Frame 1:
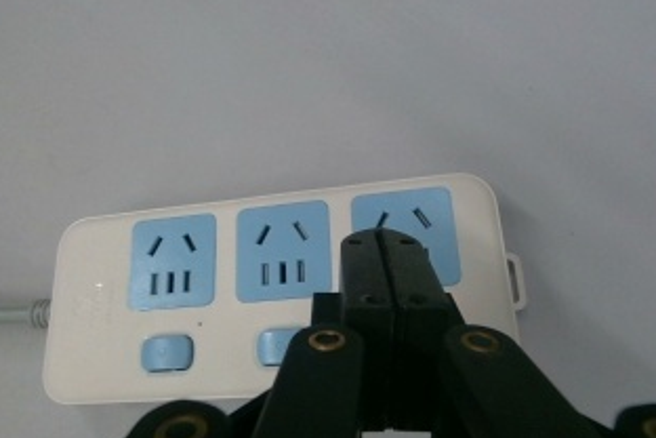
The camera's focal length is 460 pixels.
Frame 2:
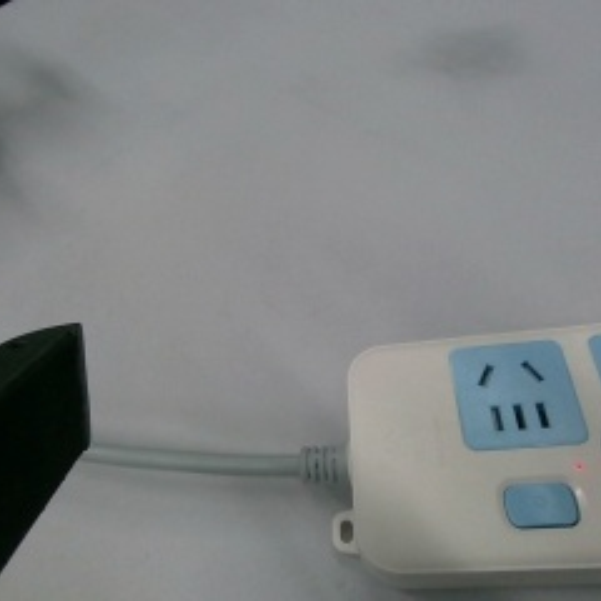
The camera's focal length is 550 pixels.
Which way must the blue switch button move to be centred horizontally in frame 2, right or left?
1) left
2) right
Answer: 1) left
